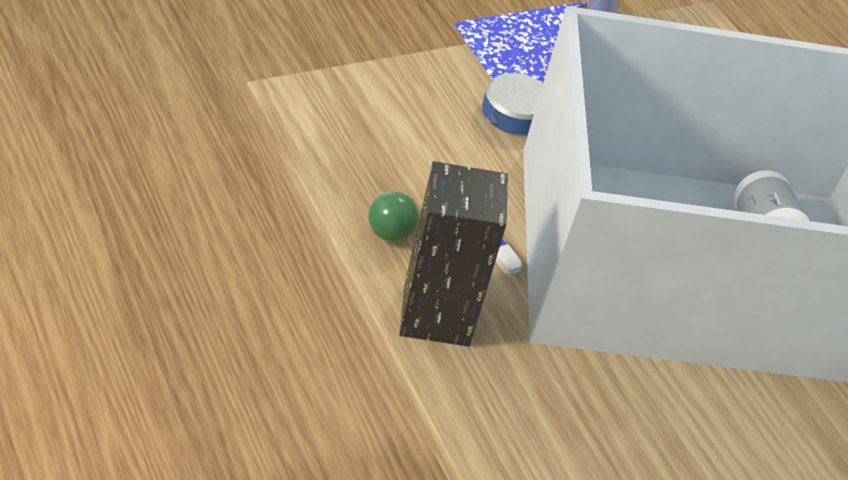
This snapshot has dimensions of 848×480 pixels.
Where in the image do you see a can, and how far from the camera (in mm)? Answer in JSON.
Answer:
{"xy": [511, 102], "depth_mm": 1568}

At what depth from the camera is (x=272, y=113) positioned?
1.538 meters

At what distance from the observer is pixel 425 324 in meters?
1.319

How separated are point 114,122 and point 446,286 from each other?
4.261 feet

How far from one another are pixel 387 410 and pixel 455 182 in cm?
88.3

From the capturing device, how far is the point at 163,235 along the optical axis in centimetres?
222.3

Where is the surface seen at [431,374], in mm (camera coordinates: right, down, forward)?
(8, 138, 1309)

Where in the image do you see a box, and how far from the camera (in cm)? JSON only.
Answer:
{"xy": [453, 253], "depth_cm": 123.9}

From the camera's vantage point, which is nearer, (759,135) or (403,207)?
(403,207)

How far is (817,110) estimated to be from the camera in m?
1.490

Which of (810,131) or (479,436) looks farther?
(810,131)

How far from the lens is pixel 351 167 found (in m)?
1.497

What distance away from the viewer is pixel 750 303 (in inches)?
51.28

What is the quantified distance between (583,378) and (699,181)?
36.4cm

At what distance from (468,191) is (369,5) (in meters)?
1.612

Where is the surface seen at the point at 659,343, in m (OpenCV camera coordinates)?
(0.249, 0.110, 1.354)

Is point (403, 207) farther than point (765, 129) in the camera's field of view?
No

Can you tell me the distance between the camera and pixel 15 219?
219.4 centimetres

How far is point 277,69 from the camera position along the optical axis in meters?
2.571
